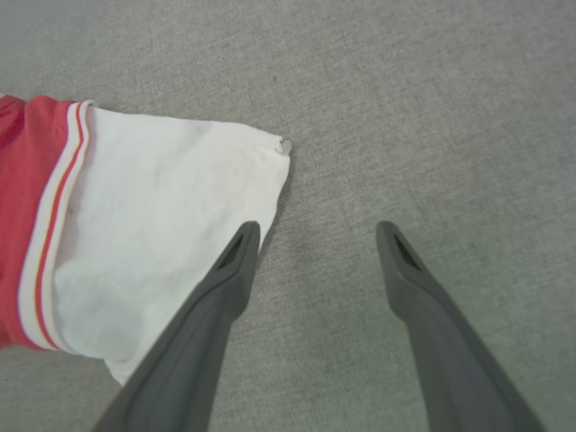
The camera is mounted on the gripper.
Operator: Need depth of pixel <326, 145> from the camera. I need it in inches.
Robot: 5.5 inches
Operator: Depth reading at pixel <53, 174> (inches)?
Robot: 6.3 inches
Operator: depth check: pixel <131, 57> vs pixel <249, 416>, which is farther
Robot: pixel <131, 57>
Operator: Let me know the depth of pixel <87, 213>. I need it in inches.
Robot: 6.2 inches
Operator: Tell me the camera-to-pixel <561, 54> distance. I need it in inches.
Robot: 4.4 inches
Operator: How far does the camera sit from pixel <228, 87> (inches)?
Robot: 6.3 inches
